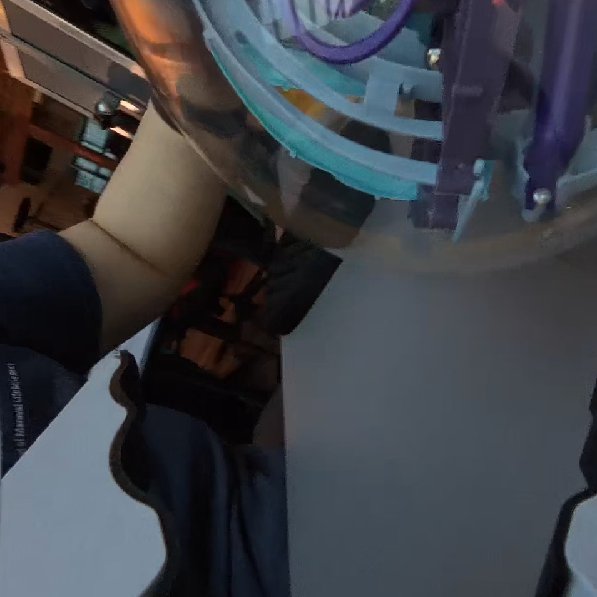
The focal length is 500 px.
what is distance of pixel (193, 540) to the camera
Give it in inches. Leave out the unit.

11.9

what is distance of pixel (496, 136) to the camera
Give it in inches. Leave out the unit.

3.9

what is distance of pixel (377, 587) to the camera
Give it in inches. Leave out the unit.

8.1

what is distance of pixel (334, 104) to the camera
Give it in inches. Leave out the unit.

4.1

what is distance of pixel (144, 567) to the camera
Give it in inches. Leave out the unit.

2.7

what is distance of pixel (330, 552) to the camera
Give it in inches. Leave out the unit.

9.9

